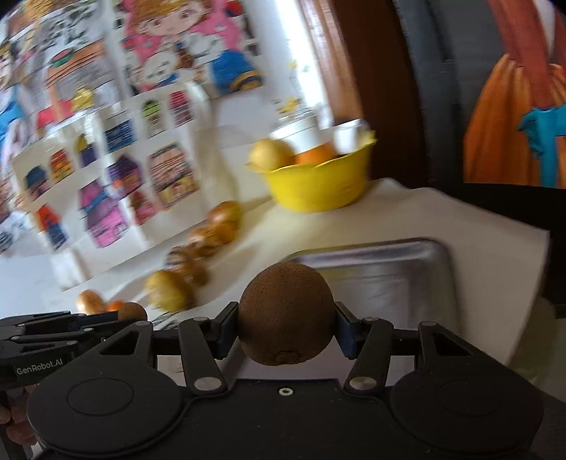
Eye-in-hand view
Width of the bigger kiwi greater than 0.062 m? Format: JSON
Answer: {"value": false}
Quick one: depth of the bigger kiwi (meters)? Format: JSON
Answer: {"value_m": 0.111}
